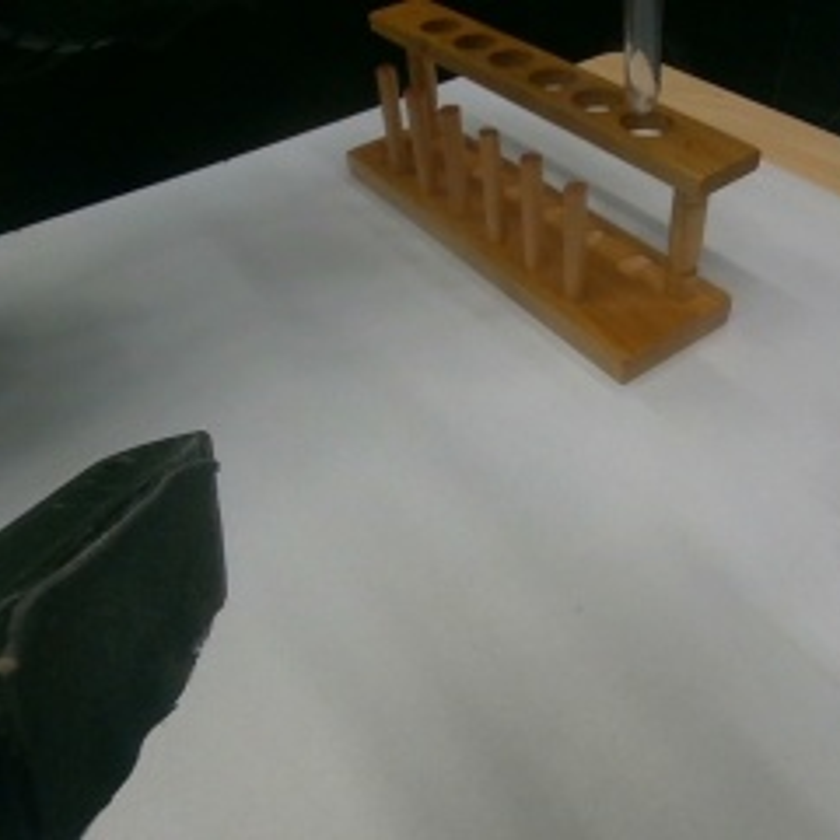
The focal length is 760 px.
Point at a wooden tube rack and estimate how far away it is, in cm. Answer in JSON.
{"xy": [614, 292], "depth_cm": 34.9}
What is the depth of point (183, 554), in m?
0.08
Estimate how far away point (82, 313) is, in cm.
37.4
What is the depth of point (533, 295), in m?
0.35
